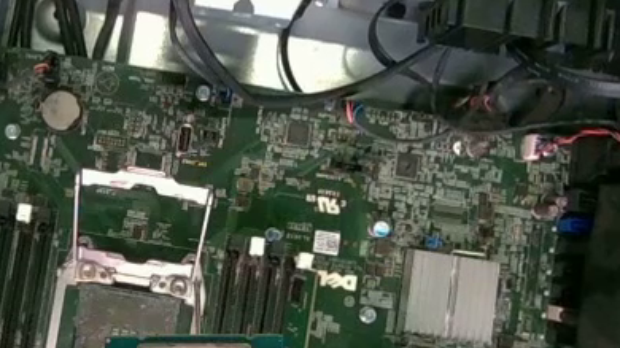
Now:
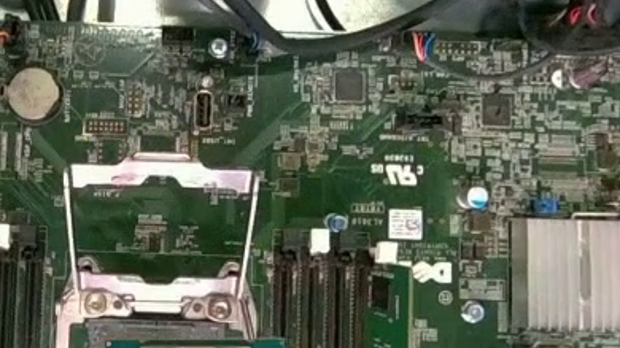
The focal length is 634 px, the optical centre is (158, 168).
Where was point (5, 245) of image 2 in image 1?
[26, 220]
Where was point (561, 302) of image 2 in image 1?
[434, 315]
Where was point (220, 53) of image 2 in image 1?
[203, 97]
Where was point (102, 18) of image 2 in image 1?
[119, 57]
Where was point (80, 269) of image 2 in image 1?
[79, 244]
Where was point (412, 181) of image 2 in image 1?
[336, 211]
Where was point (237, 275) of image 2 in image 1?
[193, 263]
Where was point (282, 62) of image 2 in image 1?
[249, 110]
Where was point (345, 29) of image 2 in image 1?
[301, 90]
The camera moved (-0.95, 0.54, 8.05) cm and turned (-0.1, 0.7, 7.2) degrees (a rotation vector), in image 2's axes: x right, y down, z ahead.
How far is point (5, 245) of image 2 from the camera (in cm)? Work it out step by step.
In image 1: (26, 220)
Lens distortion: small
Without the rotation = (26, 220) rotated by (0.1, -0.7, -7.2) degrees = (25, 236)
Parallax in x = 25 − 5 = 20 px
Pixels from centre = 25 − 158 = -133 px
Depth = (focal length × move right − pixels from centre × move ahead) ÷ parallax = (634 × (-0.95) − (-133) × 8.05) ÷ 20 = (-602.3 − (-1070.65)) ÷ 20 = 468.35 ÷ 20 = 23.4 cm
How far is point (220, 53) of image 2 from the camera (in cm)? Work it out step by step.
In image 1: (203, 97)
Lens distortion: small
Without the rotation = (203, 97) rotated by (0.1, -0.7, -7.2) degrees = (186, 91)
Parallax in y = 91 − 53 = 38 px
Pixels from centre = 91 − 168 = -77 px
Depth = (focal length × move down − pixels from centre × move ahead) ÷ parallax = (634 × 0.54 − (-77) × 8.05) ÷ 38 = (342.36 − (-619.85)) ÷ 38 = 962.21 ÷ 38 = 25.3 cm
